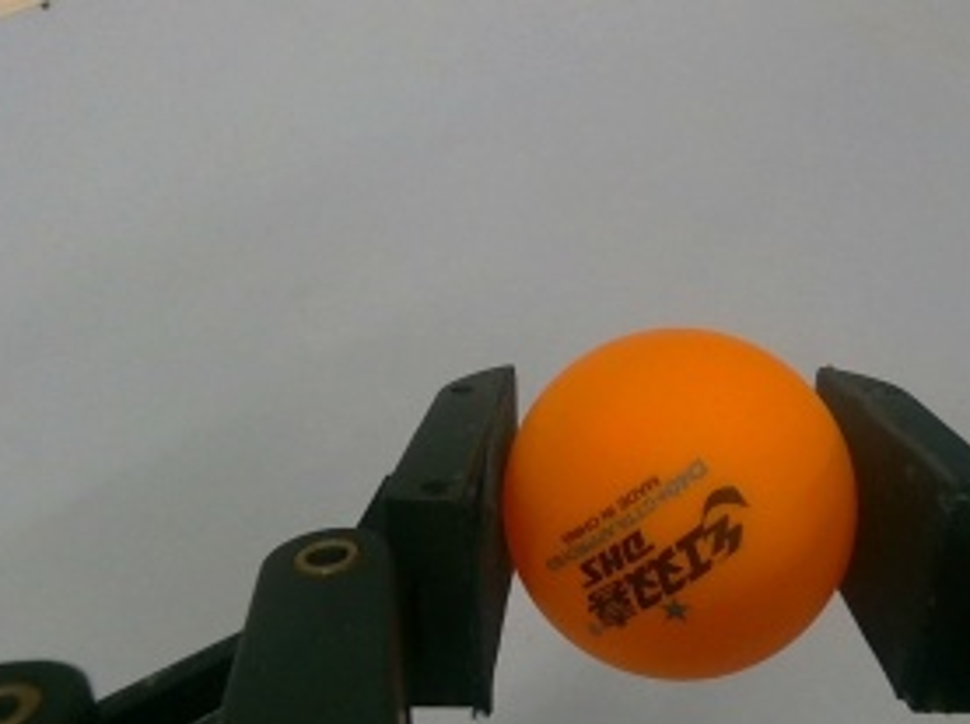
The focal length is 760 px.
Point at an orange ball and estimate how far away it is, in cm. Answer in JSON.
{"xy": [681, 501], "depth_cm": 7.9}
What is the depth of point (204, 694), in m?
0.069
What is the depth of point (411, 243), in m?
0.220
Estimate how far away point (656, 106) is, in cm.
26.8
